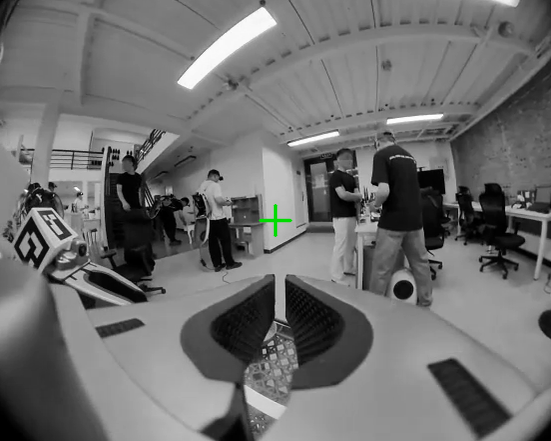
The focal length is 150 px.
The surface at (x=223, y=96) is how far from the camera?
190cm
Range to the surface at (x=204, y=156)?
440cm
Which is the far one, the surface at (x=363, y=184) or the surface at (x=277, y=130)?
The surface at (x=363, y=184)
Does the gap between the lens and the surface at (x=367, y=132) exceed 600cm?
No
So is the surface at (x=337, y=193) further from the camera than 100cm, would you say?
Yes
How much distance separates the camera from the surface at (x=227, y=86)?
136cm
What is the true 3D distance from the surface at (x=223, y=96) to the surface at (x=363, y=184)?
448cm
